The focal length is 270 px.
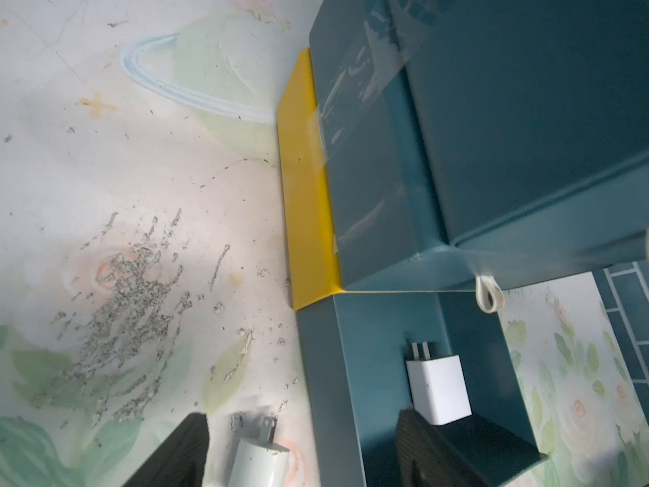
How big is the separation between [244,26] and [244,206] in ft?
0.714

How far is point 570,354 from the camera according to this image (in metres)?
0.442

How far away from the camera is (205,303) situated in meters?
0.202

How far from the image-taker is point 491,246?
0.120m

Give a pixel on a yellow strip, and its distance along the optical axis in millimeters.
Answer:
(309,189), 210 millimeters

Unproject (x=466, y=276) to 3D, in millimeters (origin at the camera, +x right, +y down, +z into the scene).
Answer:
(87, 20, 176)

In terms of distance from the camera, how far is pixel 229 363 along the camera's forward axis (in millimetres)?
196

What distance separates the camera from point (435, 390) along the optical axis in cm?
24.4

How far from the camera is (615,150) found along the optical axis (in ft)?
0.239

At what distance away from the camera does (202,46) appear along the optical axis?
28.2cm

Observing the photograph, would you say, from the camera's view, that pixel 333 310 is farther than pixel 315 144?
No

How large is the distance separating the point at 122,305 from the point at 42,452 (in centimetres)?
8.3

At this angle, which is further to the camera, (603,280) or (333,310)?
(603,280)

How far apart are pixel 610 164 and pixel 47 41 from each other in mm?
347

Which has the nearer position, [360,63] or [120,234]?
[360,63]

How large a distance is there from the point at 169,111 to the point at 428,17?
217 mm

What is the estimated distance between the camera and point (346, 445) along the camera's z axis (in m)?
0.172

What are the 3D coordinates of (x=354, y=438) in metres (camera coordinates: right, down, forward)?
(0.018, 0.114, 0.166)
